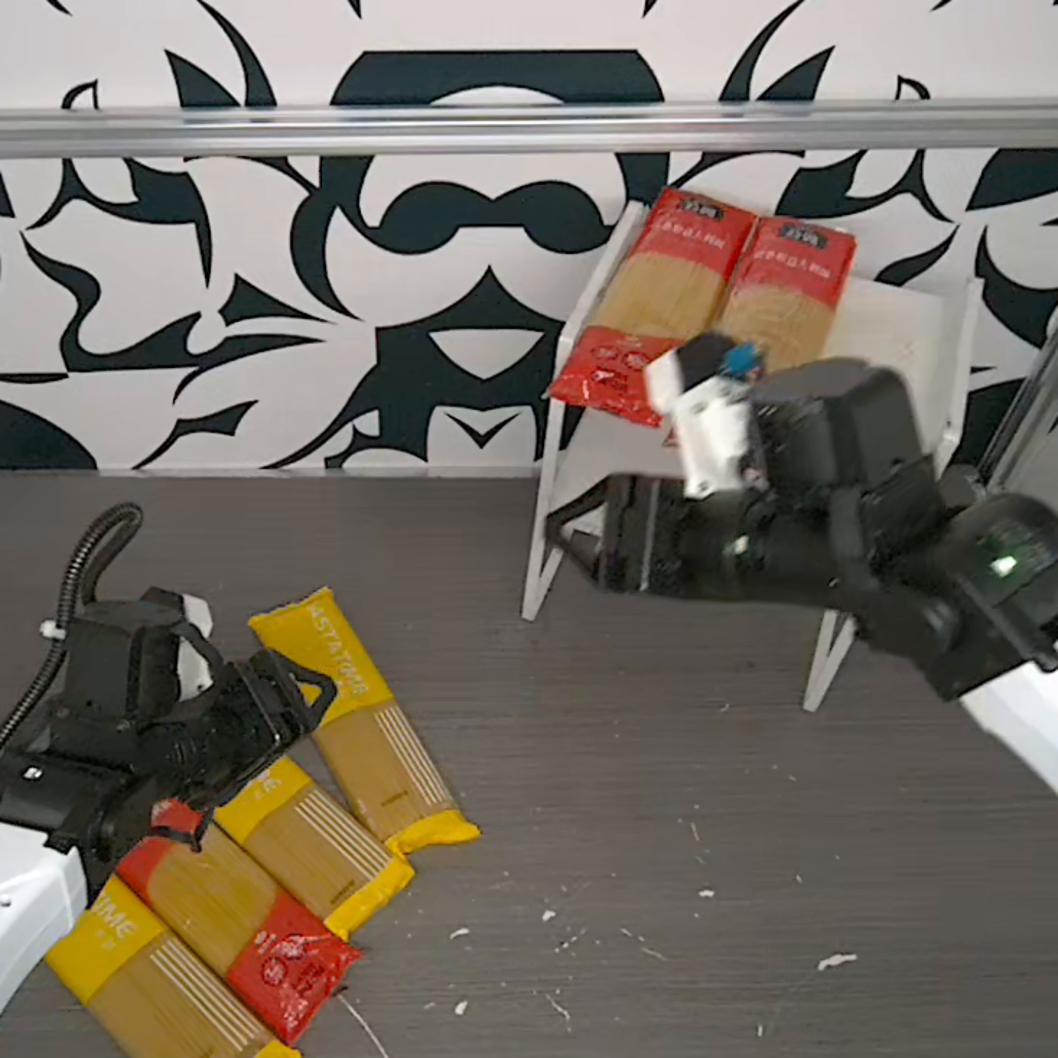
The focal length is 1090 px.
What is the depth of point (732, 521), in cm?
56.8
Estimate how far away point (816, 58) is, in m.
0.932
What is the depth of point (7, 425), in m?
1.208
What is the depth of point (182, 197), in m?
1.021
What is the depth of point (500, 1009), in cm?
86.9
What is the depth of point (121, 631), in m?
0.613
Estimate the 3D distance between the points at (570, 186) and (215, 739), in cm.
63.7
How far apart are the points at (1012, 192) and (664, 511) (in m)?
0.700
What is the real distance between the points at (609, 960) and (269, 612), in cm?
46.0
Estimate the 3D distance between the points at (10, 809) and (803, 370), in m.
0.447
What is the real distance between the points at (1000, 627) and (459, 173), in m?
0.726
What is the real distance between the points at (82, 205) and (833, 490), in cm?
80.0
